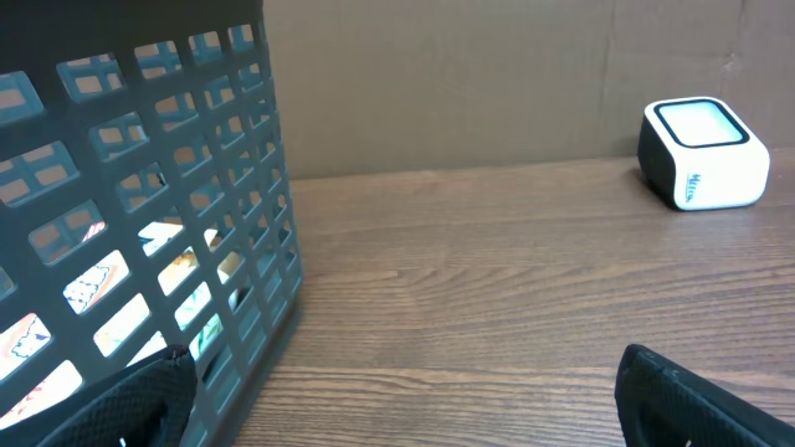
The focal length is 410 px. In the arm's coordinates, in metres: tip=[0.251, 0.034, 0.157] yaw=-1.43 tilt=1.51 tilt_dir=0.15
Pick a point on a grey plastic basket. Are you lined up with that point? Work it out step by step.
Grey plastic basket: at (164, 159)
Going straight down, the gripper lands: below the image
Error right in the image ≈ -0.107 m
Error up in the image ≈ 0.110 m
Image right, in the arm's axes = (cos(yaw), sin(yaw)) = (cos(-1.43), sin(-1.43)) = (0.140, -0.990)
Image up, in the arm's axes = (-sin(yaw), cos(yaw)) = (0.990, 0.140)
Move = error right · image right + error up · image up = -0.107 · (0.140, -0.990) + 0.110 · (0.990, 0.140) = (0.094, 0.121) m
Goal = tip + move = (0.251, 0.034) + (0.094, 0.121) = (0.345, 0.155) m
Distance to move = √(0.094² + 0.121²) = 0.153 m
Lined up (within 0.02 m)? 0.153 ≥ 0.02, so no
